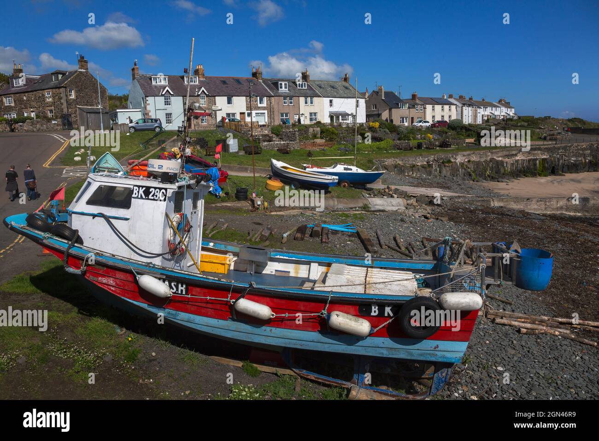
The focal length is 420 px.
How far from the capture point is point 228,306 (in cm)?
762

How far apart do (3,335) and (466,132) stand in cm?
6089

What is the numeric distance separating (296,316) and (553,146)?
55323mm

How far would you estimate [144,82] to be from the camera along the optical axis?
44.5m

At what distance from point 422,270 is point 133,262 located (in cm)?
595

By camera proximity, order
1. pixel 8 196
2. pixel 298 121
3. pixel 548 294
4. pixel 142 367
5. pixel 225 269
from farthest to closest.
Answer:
1. pixel 298 121
2. pixel 8 196
3. pixel 548 294
4. pixel 225 269
5. pixel 142 367

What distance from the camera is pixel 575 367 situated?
8.48 m

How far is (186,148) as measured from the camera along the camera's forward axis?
8.68 metres

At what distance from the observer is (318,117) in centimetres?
5559

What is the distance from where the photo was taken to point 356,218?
61.8 feet

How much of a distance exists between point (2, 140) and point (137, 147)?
1043 cm

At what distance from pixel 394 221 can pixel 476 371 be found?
1098 centimetres

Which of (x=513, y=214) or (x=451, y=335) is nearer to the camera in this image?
(x=451, y=335)

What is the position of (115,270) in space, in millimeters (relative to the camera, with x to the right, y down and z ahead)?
(-3464, 932, 7906)

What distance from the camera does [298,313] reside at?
24.1 feet

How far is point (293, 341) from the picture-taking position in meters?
7.52

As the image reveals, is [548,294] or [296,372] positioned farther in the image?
[548,294]

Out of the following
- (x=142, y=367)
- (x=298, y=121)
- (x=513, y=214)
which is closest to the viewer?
(x=142, y=367)

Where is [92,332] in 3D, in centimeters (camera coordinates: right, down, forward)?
(-411, 223, 834)

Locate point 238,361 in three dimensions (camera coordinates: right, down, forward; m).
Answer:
(-1.19, 2.74, 8.16)

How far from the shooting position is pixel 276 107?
50906 mm

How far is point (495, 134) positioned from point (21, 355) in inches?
2417

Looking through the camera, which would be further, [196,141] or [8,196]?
[196,141]
